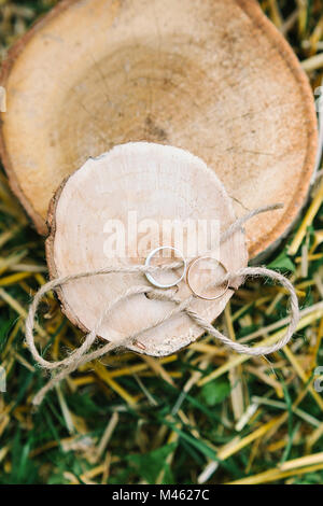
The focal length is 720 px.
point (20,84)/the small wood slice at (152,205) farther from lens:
Point (20,84).
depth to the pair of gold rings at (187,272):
35.9 cm.
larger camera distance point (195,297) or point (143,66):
Point (143,66).
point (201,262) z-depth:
36.1 cm.
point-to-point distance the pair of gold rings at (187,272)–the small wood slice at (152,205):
3.8 cm.
